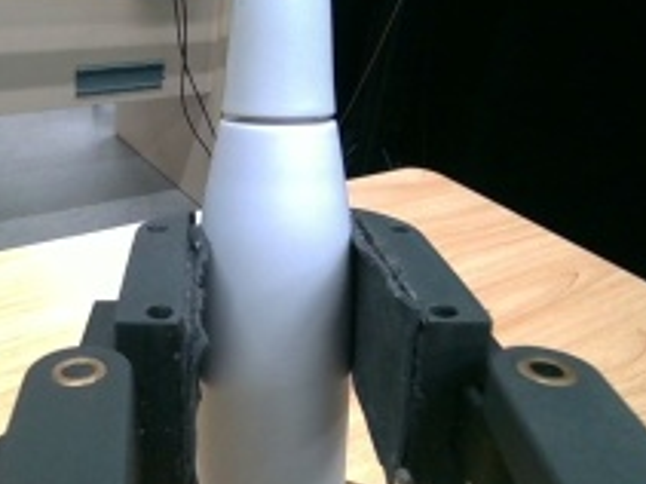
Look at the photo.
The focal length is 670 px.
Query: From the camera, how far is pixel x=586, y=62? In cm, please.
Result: 125 centimetres.
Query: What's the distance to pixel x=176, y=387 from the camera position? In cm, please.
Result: 7 centimetres.
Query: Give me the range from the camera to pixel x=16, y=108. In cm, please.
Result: 125 centimetres.
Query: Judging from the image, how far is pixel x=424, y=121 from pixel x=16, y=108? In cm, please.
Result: 85 centimetres.
